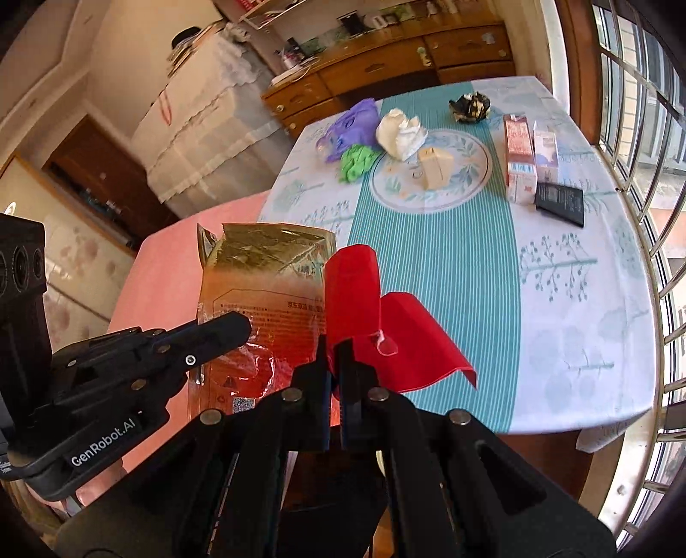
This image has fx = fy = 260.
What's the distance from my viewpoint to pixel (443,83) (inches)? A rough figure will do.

Roughly 33 in

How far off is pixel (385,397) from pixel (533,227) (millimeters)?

Roughly 295 mm

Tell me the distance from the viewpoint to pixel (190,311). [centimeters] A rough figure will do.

Roughly 77 cm

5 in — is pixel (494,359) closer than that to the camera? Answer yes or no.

No

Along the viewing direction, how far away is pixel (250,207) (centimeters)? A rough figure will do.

Roughly 89 cm

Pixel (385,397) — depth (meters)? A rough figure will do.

Roughly 0.07 m

